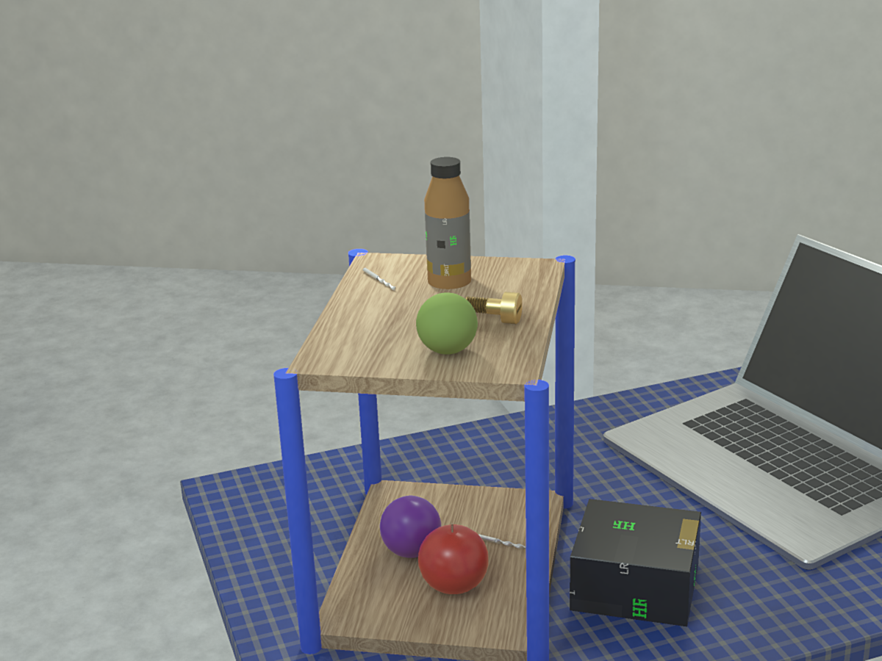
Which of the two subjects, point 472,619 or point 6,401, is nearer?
point 472,619

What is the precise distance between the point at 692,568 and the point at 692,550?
1.9cm

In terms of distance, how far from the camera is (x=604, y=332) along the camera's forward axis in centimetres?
380.9

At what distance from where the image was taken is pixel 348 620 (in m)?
1.353

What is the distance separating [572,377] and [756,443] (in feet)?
1.005

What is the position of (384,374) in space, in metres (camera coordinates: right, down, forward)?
(-0.051, 0.039, 1.202)

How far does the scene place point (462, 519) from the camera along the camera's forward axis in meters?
1.512

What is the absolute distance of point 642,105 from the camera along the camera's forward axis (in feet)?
12.655

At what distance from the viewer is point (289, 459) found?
4.059 feet

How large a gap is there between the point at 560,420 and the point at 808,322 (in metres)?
0.420

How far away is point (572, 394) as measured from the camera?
1.498 metres

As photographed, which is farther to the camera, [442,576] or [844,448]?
[844,448]

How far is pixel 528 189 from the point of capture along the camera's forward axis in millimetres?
2999

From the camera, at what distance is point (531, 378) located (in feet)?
3.886

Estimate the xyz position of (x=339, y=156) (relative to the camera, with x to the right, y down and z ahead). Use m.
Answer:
(-0.310, -0.535, 4.093)

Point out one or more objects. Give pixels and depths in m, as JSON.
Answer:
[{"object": "box", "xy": [635, 562], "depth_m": 1.339}]

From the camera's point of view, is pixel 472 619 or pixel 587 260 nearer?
pixel 472 619

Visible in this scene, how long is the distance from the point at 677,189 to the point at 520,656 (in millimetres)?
2812
